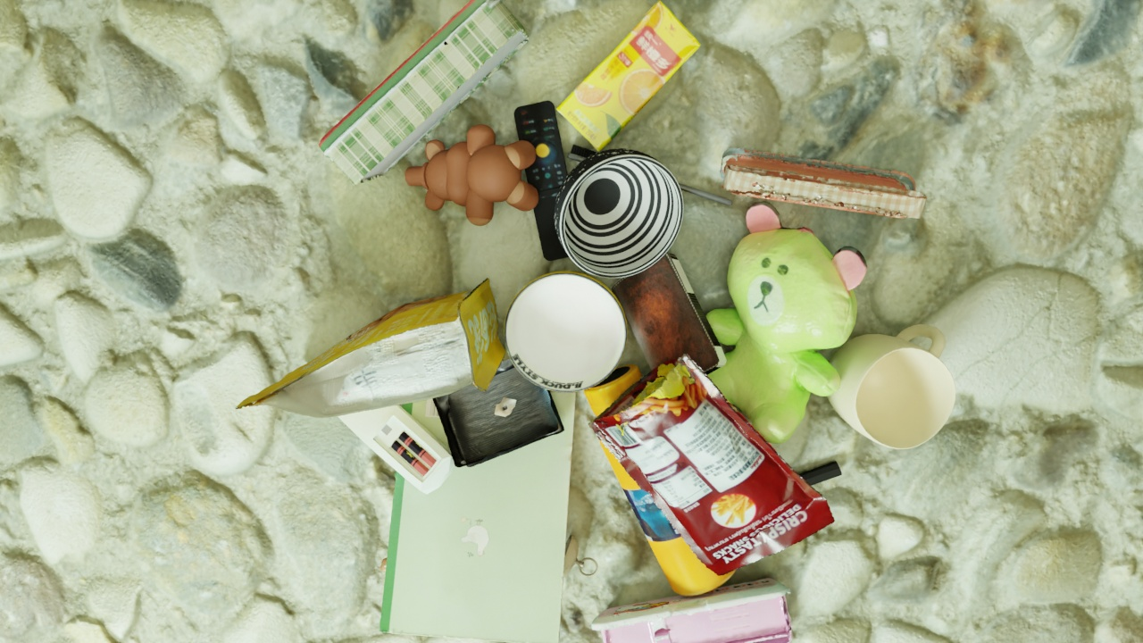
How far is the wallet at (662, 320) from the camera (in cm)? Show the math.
Edges: (653, 265), (707, 373)
Actual size ≈ 11.6 cm
Apparent size = √((707 - 653)² + (373 - 265)²) = 121 px
Focal length ≈ 820 px
Depth = focal length · actual size / apparent size = 820 · 11.6 / 121 = 78.6 cm
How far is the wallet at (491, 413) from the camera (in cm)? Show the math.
Edges: (445, 434), (550, 393)
Actual size ≈ 11.5 cm
Apparent size = √((550 - 445)² + (434 - 393)²) = 113 px
Depth = focal length · actual size / apparent size = 820 · 11.5 / 113 = 83.5 cm
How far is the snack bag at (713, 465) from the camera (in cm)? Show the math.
Edges: (633, 384), (783, 549)
Actual size ≈ 20.5 cm
Apparent size = √((783 - 633)² + (549 - 384)²) = 223 px
Depth = focal length · actual size / apparent size = 820 · 20.5 / 223 = 75.4 cm
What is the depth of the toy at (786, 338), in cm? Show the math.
Edges: (847, 247), (770, 443)
Actual size ≈ 20.0 cm
Apparent size = √((847 - 770)² + (443 - 247)²) = 211 px
Depth = focal length · actual size / apparent size = 820 · 20.0 / 211 = 77.7 cm
